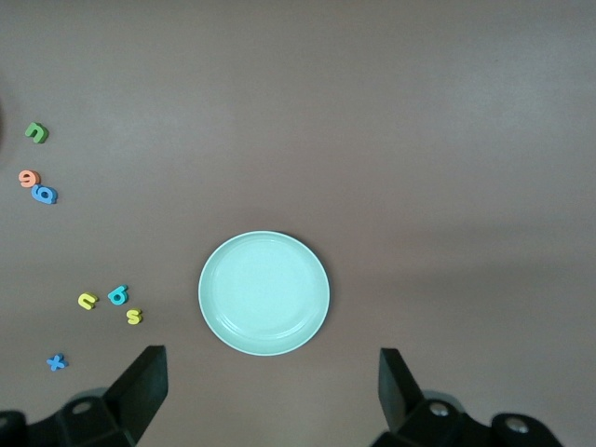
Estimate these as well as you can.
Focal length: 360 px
- Estimate the true distance between point (x=24, y=365) and point (x=66, y=375).
1. 72 millimetres 2. 33 millimetres
- 1. 72 millimetres
- Estimate the true distance between point (x=53, y=267) and point (x=242, y=303).
1. 809 millimetres 2. 193 millimetres 3. 501 millimetres 4. 311 millimetres
- 4. 311 millimetres
- Estimate the true distance between point (x=293, y=327) and point (x=223, y=117).
1. 1066 millimetres 2. 1893 millimetres 3. 338 millimetres 4. 600 millimetres
- 3. 338 millimetres
- What is the distance between the camera and point (x=293, y=327)?
1. 290 millimetres 2. 407 millimetres 3. 802 millimetres 4. 571 millimetres
- 4. 571 millimetres
- How far away does point (x=66, y=375) sit from the point where this was shot?
1. 608 millimetres 2. 950 millimetres 3. 1486 millimetres
- 1. 608 millimetres
- Tell me if point (x=242, y=303) is beyond 400 millimetres from the camera.
1. Yes 2. No
- 1. Yes
- Tell me the distance from the viewpoint to point (x=53, y=267).
1. 575 millimetres 2. 367 millimetres
- 1. 575 millimetres
